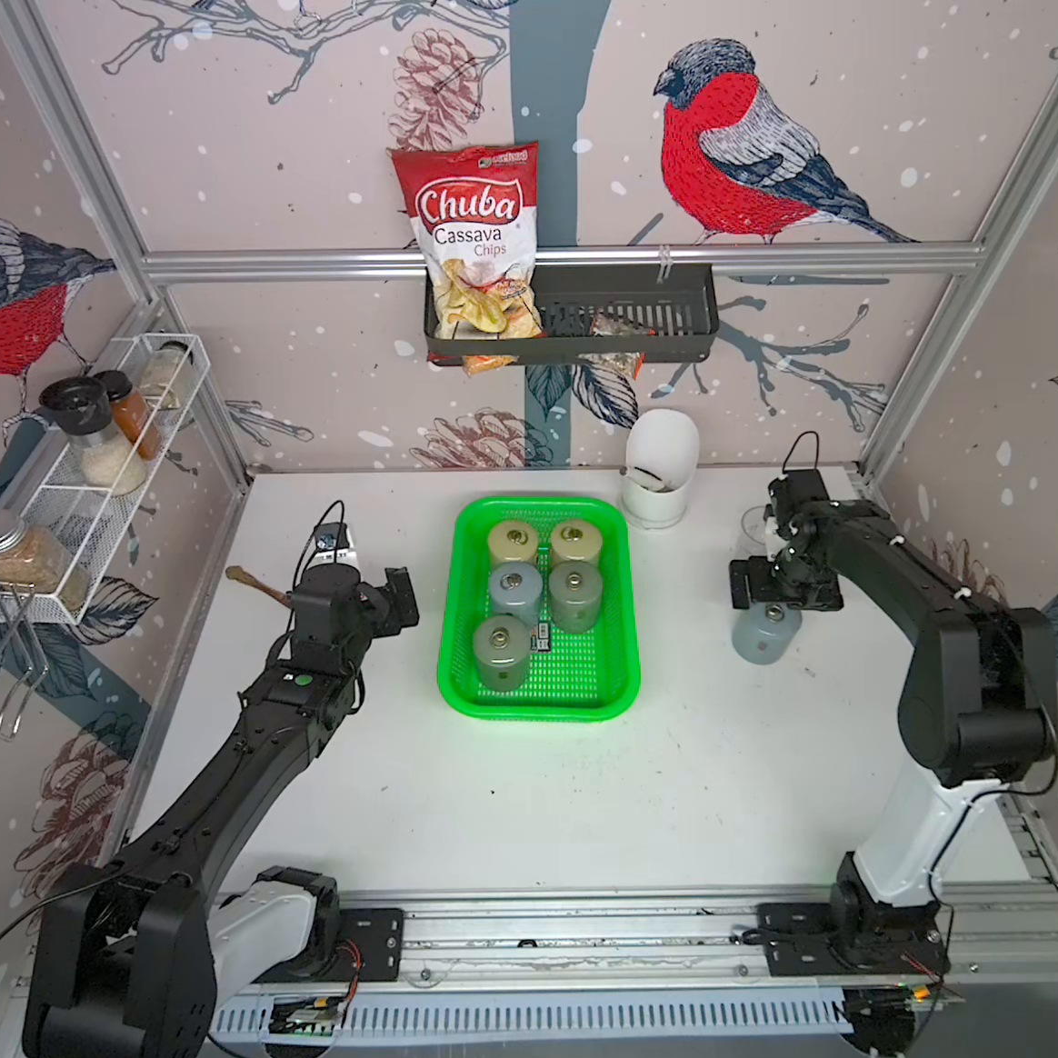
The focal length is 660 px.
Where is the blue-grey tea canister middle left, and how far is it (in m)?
(514, 588), 0.951 m
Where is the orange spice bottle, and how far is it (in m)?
(132, 414), 0.765 m
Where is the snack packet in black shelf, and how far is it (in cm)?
(630, 363), 91.1 cm
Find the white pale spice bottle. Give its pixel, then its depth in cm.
(164, 368), 87.3 cm
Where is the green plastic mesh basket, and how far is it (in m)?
(464, 603), 0.934 m
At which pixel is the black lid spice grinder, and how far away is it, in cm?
(104, 457), 74.7 cm
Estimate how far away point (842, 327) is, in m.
1.086
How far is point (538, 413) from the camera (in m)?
1.204
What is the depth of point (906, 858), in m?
0.595
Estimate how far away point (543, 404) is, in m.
1.188
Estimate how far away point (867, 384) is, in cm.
116.9
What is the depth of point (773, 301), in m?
1.045
